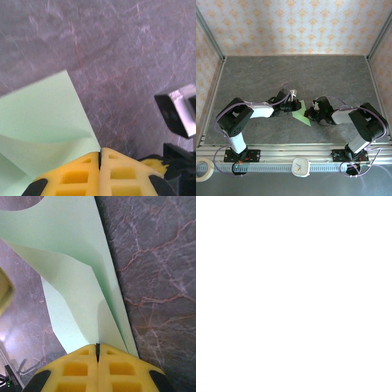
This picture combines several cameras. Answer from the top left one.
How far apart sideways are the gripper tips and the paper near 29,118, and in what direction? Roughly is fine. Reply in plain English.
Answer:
Measured left/right from the fingertips, the paper near 29,118 sits 5 centimeters left.
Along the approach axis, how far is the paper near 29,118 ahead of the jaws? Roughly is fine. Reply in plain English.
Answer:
Only counting the approach direction, the paper near 29,118 is forward of the fingertip plane by 2 centimeters.
